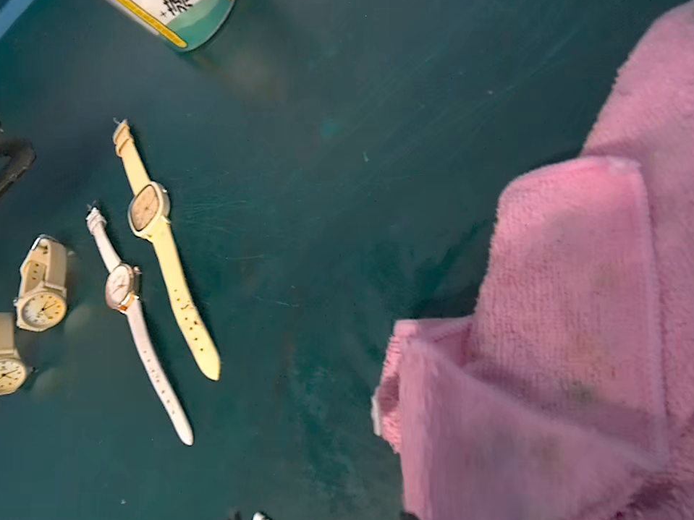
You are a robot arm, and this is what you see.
[request] Relative to the spot at (393, 304), how far back does the spot at (203, 442) sit, in inches?
[reply] 1.4 inches more distance.
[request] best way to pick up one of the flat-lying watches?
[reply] Grip gently by the strap.
[request] What's the as-the-crow-flies distance from the cloth located at (668, 320) to the spot at (658, 319), in inches?
[reply] About 0.1 inches, straight-line.
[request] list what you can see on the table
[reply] Four wristwatches, a fuzzy cloth, part of a labelled container and a dark object at the left edge.
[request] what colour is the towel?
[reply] Pink.
